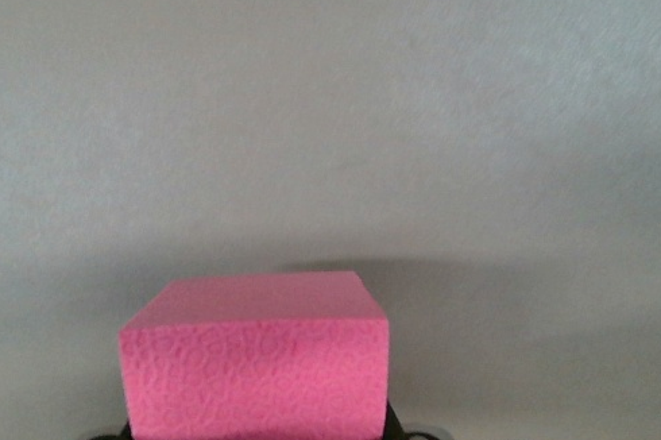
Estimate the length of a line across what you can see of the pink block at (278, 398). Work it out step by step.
Physical span ≈ 5.6 cm
Edge pixels: (126, 398), (386, 398)
Span in the image = 386 − 126 = 260 px
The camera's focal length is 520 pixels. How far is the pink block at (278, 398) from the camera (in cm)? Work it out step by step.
Depth = focal length × physical span / span in the image = 520 × 5.6 / 260 = 11.2 cm
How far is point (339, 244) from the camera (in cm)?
20.7
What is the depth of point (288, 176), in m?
0.21
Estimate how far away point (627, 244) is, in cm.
19.0
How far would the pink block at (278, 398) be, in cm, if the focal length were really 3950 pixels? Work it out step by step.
Depth = focal length × physical span / span in the image = 3950 × 5.6 / 260 = 85.1 cm
